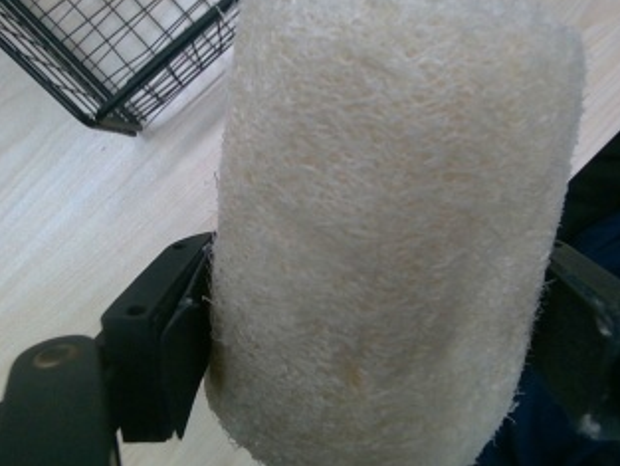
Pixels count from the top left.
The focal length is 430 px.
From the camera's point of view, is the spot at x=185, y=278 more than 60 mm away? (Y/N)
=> Y
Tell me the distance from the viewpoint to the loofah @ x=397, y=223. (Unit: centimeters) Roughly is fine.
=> 6 cm
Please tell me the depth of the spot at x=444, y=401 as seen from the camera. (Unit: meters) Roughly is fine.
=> 0.07 m
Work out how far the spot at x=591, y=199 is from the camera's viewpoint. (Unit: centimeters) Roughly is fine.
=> 34 cm
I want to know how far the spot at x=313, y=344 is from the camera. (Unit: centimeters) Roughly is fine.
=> 7 cm
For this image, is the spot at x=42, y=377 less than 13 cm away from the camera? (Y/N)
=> Y
